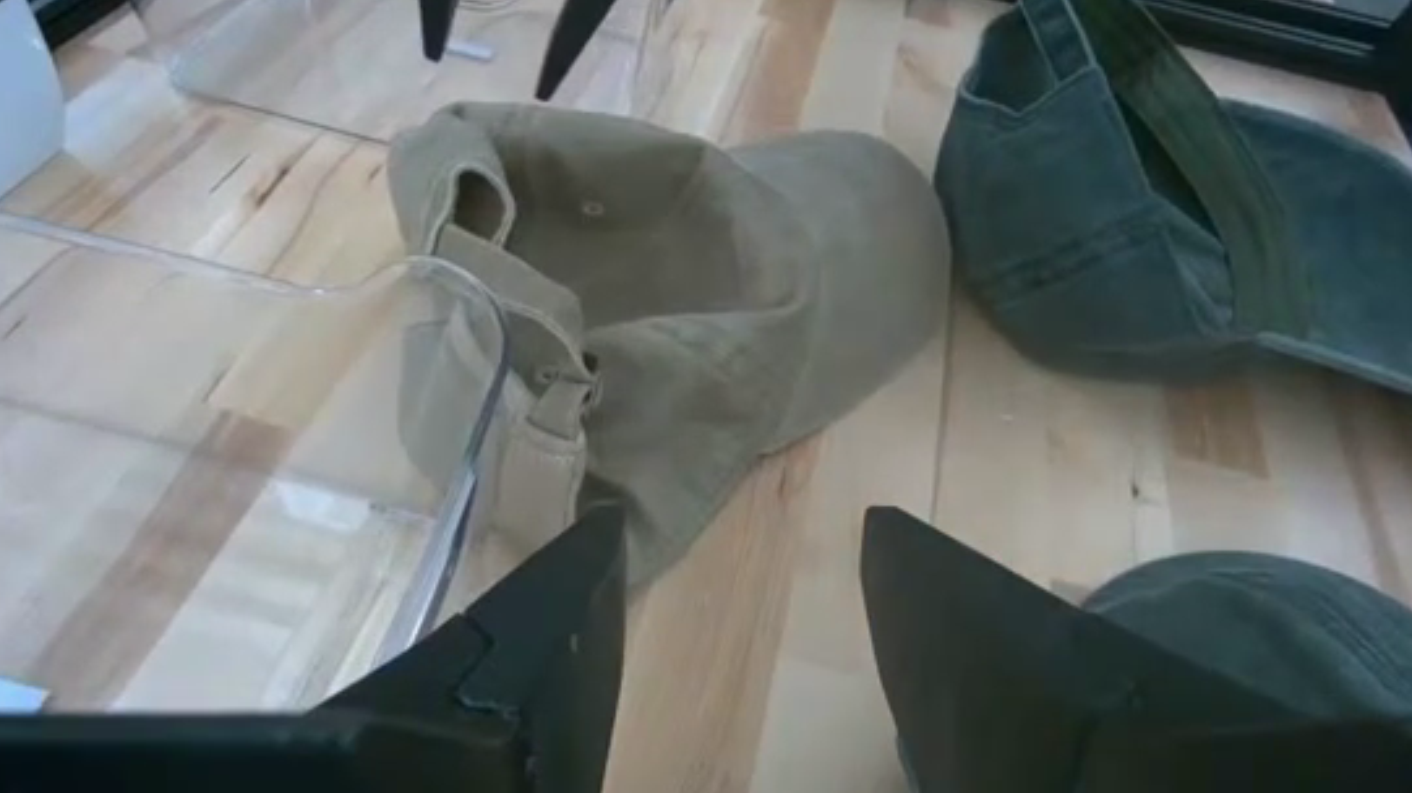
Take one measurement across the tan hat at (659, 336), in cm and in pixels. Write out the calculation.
Actual size ≈ 16.7 cm
Endpoints: (639, 580), (677, 133)
Size in the image = √((677 - 639)² + (580 - 133)²) = 449 px
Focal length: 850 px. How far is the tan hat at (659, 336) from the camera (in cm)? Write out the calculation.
Distance from the camera = focal length × actual size / size in the image = 850 × 16.7 / 449 = 31.6 cm
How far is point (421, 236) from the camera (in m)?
0.254
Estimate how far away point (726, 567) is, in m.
0.286
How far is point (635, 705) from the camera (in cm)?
25.4
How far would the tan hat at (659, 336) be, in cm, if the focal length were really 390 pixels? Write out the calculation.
Distance from the camera = focal length × actual size / size in the image = 390 × 16.7 / 449 = 14.5 cm
